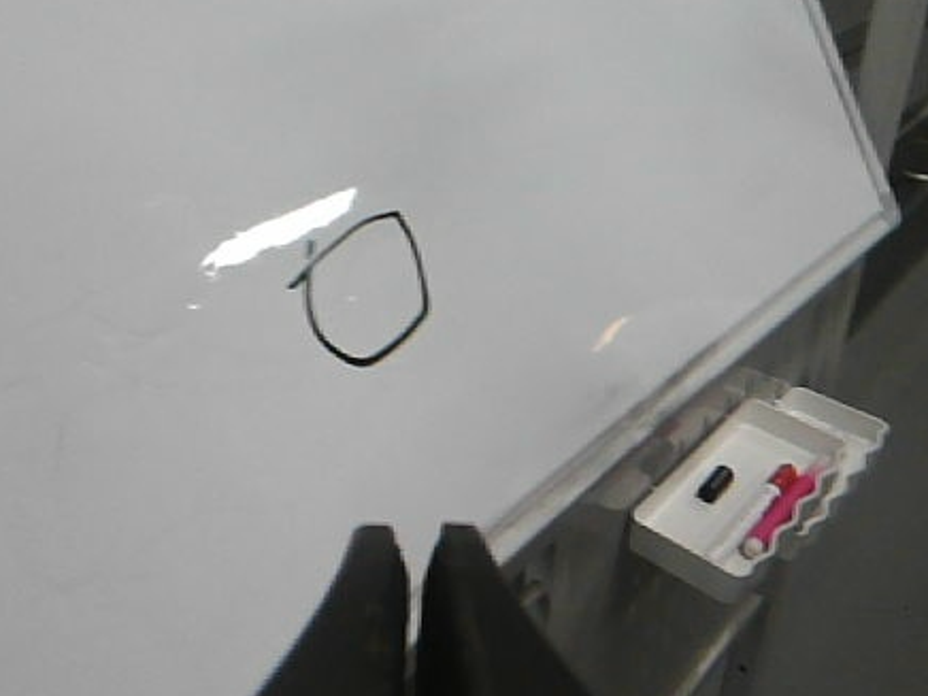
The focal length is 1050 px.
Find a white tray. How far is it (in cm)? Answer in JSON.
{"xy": [763, 488], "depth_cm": 77.3}
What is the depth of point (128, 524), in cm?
36.6
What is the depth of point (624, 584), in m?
0.758
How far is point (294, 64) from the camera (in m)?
0.457
